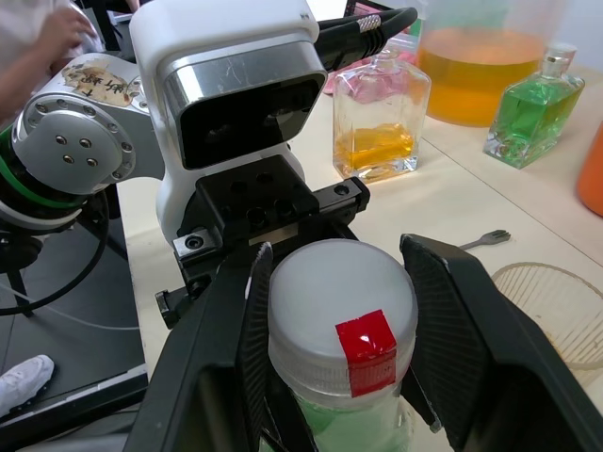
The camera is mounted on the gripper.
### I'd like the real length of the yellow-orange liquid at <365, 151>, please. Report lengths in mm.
Somewhere around 94mm.

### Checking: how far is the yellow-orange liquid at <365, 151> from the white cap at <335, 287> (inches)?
About 13.6in, straight-line.

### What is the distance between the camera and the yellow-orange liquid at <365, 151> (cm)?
41.5cm or so.

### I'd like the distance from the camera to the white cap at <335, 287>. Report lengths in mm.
Approximately 88mm.

